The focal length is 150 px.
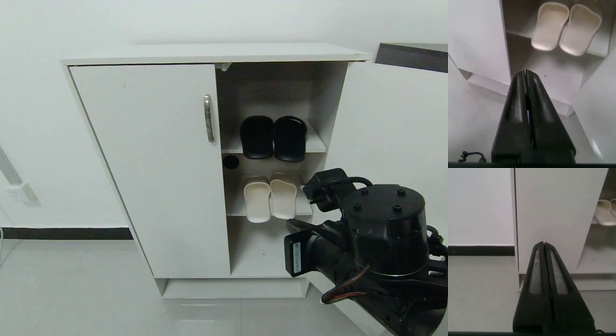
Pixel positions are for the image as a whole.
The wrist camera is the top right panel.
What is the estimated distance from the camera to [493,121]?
715mm

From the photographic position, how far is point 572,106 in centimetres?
69.2

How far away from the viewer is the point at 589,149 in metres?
0.667

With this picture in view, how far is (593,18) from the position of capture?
0.433m

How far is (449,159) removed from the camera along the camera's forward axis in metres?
0.649

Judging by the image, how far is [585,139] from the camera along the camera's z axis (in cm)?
68.3

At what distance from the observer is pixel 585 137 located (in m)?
0.685

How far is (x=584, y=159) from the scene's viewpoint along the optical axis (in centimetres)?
66.3

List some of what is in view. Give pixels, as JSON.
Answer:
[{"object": "bottom shelf", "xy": [549, 70]}]

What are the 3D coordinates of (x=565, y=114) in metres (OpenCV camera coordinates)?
(0.151, 0.141, 0.738)
